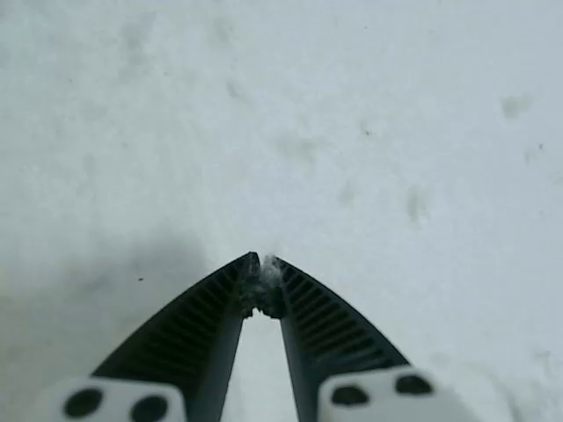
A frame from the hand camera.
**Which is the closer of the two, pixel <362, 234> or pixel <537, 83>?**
Pixel <362, 234>, by the look of it.

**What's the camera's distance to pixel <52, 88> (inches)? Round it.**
The camera is 5in from pixel <52, 88>.

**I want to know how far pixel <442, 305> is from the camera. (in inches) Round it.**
It's 6in away.

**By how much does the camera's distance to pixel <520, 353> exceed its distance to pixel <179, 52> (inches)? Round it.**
My estimate is 1in.

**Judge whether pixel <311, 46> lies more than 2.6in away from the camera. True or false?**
true

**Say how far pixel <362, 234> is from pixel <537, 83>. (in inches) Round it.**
Straight line: 5in.

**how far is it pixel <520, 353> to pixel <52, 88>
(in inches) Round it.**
They're about 8in apart.

